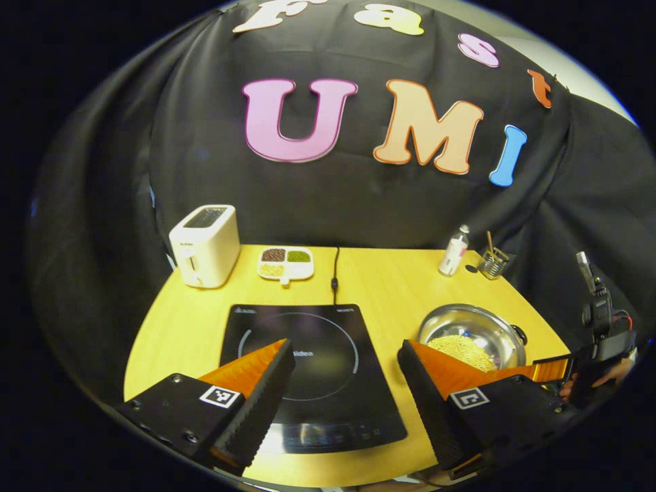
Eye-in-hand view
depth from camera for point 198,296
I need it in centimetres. ~45.1cm
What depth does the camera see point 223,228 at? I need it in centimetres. ~49.3cm
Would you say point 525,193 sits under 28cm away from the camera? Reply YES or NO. NO
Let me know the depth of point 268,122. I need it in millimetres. ~482mm
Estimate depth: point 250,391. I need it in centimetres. ~7.9cm
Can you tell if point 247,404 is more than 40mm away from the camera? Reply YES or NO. YES
